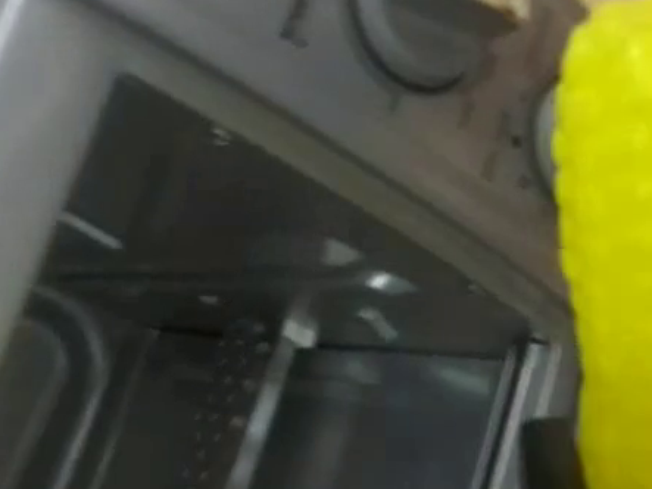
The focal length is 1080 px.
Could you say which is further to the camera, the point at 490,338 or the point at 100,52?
the point at 490,338

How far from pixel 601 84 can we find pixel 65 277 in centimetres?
34.0

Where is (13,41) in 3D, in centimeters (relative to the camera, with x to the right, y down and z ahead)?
(-6.2, -4.0, 23.6)

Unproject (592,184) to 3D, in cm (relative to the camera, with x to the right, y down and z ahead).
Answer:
(2.9, -0.7, 11.7)

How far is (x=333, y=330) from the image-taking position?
14.88 inches

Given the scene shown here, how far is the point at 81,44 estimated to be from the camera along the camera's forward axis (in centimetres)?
24.2

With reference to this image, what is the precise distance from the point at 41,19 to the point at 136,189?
0.07 meters

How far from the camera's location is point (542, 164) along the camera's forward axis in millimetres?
298

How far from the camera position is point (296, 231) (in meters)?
0.30

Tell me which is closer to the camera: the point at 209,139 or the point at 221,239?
the point at 209,139

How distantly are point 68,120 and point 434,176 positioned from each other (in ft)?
0.30

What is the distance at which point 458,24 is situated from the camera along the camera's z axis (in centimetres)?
26.9

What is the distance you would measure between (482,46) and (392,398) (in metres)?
0.14

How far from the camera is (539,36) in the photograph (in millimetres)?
297

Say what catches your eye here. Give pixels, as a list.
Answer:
- knob (546, 136)

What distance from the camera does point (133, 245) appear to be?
1.161 feet

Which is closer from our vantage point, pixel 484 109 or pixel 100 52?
pixel 100 52

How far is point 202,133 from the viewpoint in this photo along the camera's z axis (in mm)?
260
